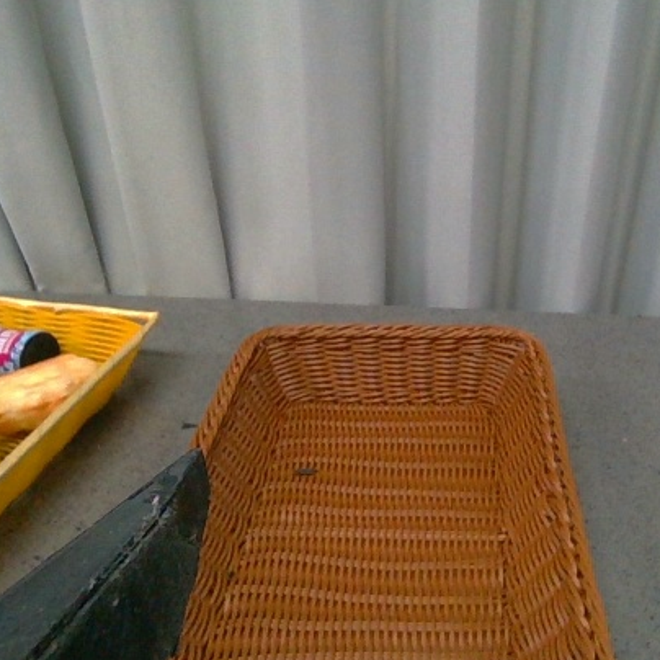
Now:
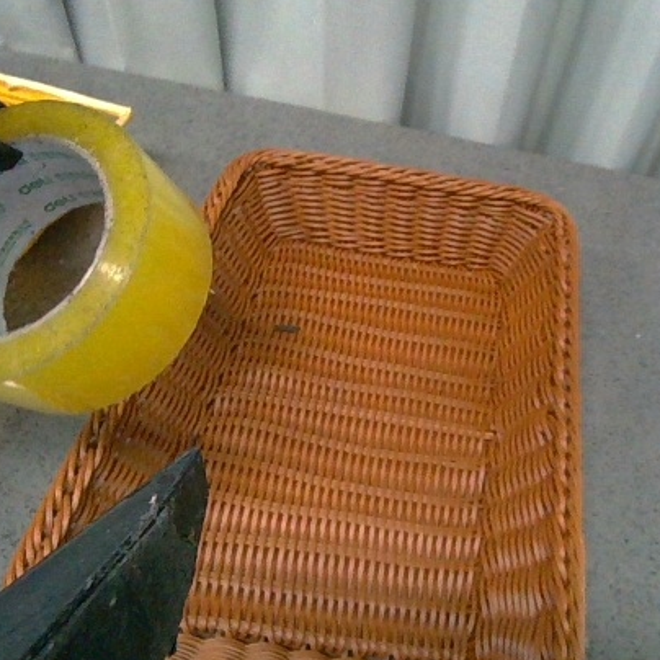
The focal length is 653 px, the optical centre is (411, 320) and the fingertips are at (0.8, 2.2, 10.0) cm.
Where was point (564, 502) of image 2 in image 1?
[575, 565]
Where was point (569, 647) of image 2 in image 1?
out of view
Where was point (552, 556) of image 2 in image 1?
[574, 615]
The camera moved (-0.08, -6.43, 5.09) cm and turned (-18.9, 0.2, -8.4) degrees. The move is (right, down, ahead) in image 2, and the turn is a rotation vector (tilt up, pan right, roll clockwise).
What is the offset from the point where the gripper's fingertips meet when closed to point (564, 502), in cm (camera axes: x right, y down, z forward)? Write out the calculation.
Same point in image 1: (575, 565)
Lens distortion: small
Without the rotation = (575, 565) rotated by (18.9, -0.2, 8.4) degrees = (542, 359)
Shift in y = 359 - 502 = -143 px
Pixels from centre = 359 - 320 = 39 px
Depth = (focal length × move down - pixels from centre × move ahead) / shift = (653 × (-6.43) - 39 × 5.09) / (-143) = (-4198.79 - 198.51) / (-143) = -4397.3 / (-143) = 30.8 cm
Right of the camera = (x - centre x) × depth / focal length = (564 - 411) × 30.8 / 653 = 7.2 cm
Down from the camera = (y - centre y) × depth / focal length = (502 - 320) × 30.8 / 653 = 8.6 cm
Offset = (right, down, depth) - fingertips = (7.2, 8.6, 30.8) - (0.8, 2.2, 10.0) = (6.4, 6.4, 20.8) cm
Is that point where the fingertips would close? no
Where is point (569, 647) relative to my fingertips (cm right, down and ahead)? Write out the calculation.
Same point in image 1: out of view, so can't triangulate
Depth by eye ≈ 26.9 cm
Right of the camera ≈ 6.6 cm
Down from the camera ≈ 13.6 cm
Offset = (right, down, depth) - fingertips = (6.6, 13.6, 26.9) - (0.8, 2.2, 10.0) = (5.8, 11.4, 16.9) cm
Is that point where the fingertips would close? no
